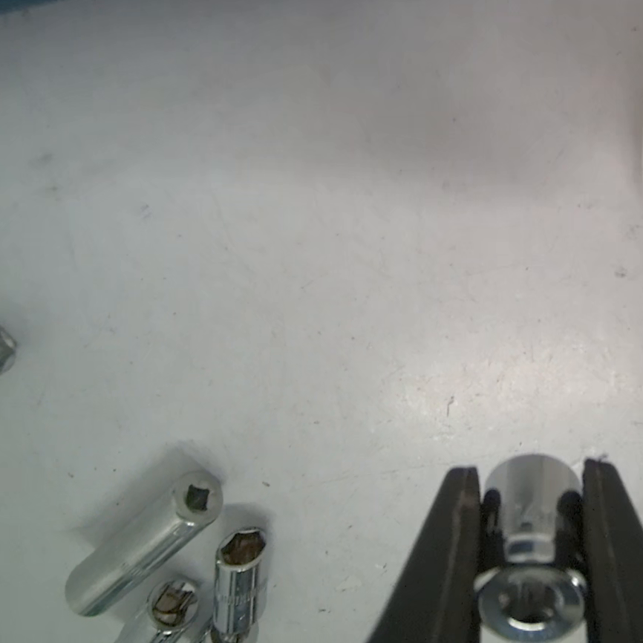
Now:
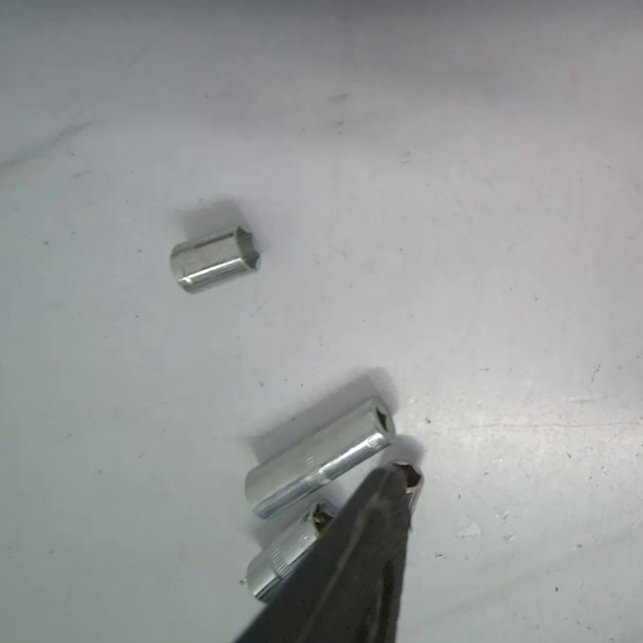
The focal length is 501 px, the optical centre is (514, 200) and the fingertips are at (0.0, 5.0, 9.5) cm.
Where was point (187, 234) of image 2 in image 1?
out of view
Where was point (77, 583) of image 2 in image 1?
out of view
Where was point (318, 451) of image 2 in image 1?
[127, 544]
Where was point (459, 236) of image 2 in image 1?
[239, 285]
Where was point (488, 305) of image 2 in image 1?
[298, 353]
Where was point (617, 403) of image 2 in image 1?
[485, 433]
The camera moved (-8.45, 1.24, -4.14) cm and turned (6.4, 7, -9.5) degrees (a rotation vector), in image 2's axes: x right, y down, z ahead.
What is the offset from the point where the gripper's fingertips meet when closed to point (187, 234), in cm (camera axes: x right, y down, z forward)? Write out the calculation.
In image 1: out of view, so can't triangulate
Depth by eye ≈ 15.9 cm
Right of the camera = (x - centre x) * depth / focal length = (187 - 514) * 15.9 / 501 = -10.4 cm
Down from the camera = (y - centre y) * depth / focal length = (234 - 200) * 15.9 / 501 = 1.1 cm
Offset = (right, down, depth) - fingertips = (-10.4, 1.1, 15.9) - (0.0, 5.0, 9.5) = (-10.4, -3.9, 6.4) cm
Between the fingers? no
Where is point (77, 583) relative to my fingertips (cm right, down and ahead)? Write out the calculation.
In image 1: out of view, so can't triangulate
Depth by eye ≈ 17.0 cm
Right of the camera ≈ -14.9 cm
Down from the camera ≈ 12.2 cm
Offset = (right, down, depth) - fingertips = (-14.9, 12.2, 17.0) - (0.0, 5.0, 9.5) = (-14.9, 7.2, 7.5) cm
Between the fingers? no
